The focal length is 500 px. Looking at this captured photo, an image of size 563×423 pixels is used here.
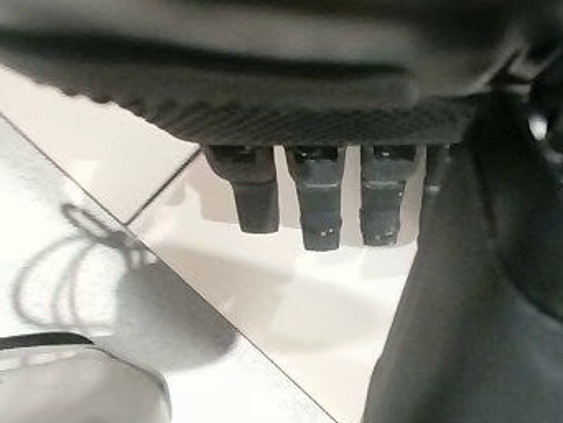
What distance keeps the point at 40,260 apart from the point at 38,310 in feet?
0.172

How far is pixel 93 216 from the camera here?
61.2 cm

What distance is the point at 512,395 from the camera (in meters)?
0.046

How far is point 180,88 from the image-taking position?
72mm

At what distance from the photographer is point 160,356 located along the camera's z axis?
0.596 meters

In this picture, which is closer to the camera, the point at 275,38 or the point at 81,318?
the point at 275,38

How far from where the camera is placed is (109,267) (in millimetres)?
606

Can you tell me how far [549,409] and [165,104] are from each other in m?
0.063

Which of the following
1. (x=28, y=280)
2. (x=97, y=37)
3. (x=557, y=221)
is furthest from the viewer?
(x=28, y=280)

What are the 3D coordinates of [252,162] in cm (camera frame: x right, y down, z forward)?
(-0.6, -1.0, 11.5)

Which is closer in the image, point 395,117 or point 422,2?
point 422,2

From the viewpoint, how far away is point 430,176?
0.112 m

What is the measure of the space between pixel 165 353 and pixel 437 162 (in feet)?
1.813

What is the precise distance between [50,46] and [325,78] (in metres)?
0.032

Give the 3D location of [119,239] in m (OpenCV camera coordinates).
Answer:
(-0.179, 0.036, 0.614)

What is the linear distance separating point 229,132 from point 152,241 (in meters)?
0.373

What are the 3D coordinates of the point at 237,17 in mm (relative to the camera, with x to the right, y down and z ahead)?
(-4, -20, 58)

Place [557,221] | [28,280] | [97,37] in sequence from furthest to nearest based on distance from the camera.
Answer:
[28,280] → [97,37] → [557,221]

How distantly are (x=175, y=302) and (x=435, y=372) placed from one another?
58.4 cm

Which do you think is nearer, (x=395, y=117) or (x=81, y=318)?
(x=395, y=117)

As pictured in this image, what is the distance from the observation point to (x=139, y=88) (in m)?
0.072

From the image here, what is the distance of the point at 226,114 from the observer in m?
0.077

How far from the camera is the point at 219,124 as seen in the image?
0.265ft
